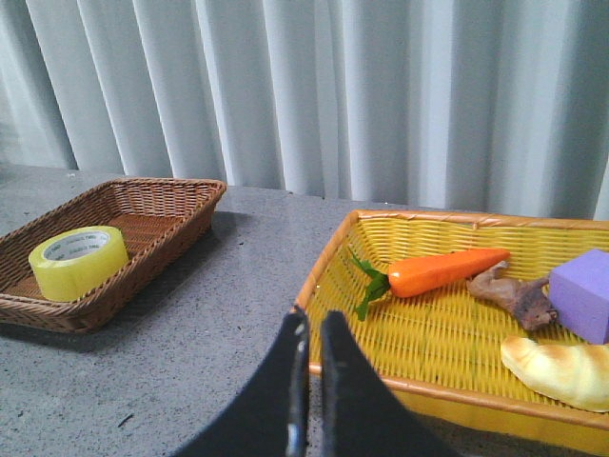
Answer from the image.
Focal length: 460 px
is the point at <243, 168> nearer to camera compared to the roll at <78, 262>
No.
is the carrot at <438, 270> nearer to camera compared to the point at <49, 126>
Yes.
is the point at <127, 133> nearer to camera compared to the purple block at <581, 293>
No.
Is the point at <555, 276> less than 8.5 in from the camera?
No.
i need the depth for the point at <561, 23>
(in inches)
23.0 in.
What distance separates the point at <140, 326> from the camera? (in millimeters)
533 mm.
